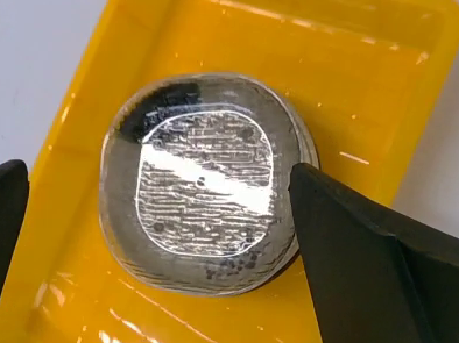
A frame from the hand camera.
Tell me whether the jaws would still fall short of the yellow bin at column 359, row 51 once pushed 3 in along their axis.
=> yep
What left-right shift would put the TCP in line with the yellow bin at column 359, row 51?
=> right by 14 cm
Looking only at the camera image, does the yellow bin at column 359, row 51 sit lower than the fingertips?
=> nope
